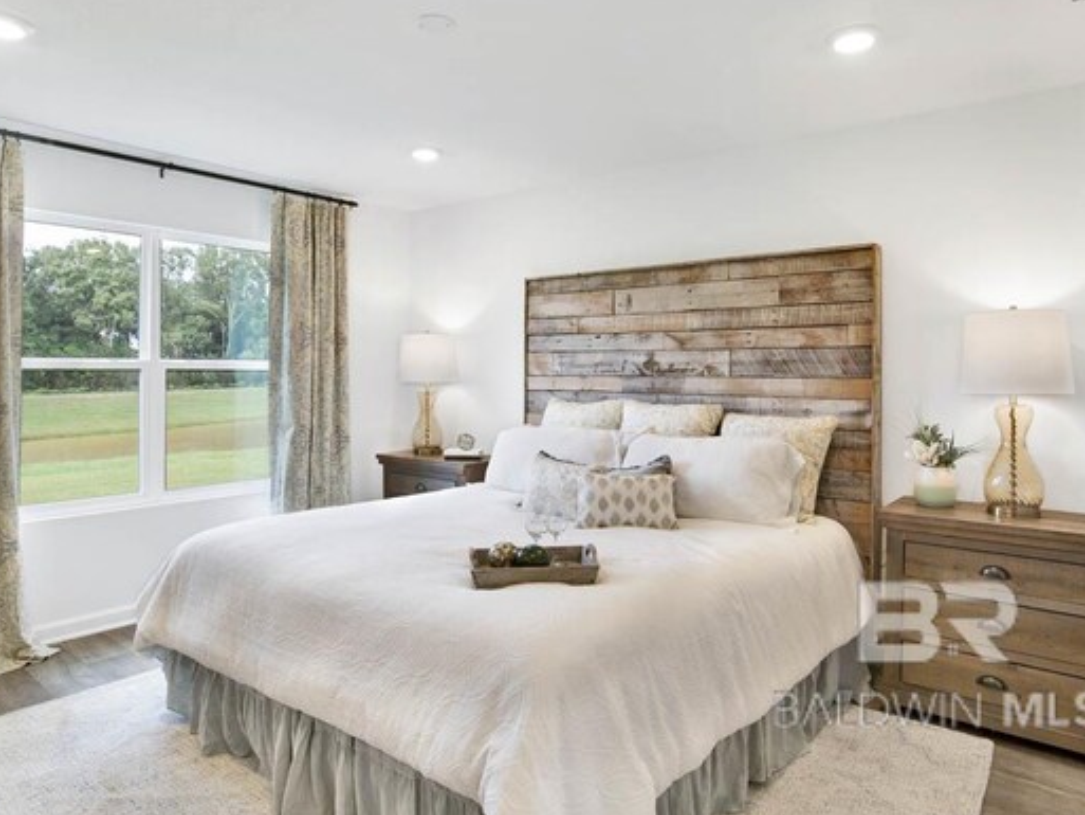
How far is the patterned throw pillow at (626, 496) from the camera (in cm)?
286.0
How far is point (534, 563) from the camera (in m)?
2.098
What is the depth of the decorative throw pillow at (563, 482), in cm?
308.4
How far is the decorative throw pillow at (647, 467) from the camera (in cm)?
304.3
